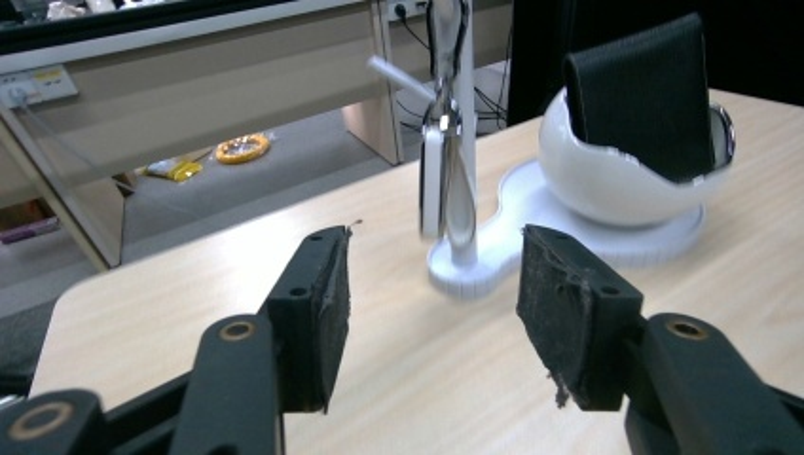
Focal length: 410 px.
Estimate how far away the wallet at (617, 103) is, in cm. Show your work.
Actual span: about 10.2 cm
Edge pixels: (568, 108), (708, 95)
Apparent span = sqrt((708 - 568)^2 + (108 - 95)^2) = 141 px
Distance = focal length * actual span / apparent span = 410 * 10.2 / 141 = 29.7 cm
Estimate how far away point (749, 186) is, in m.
0.368
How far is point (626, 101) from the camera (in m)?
0.289
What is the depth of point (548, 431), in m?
0.219
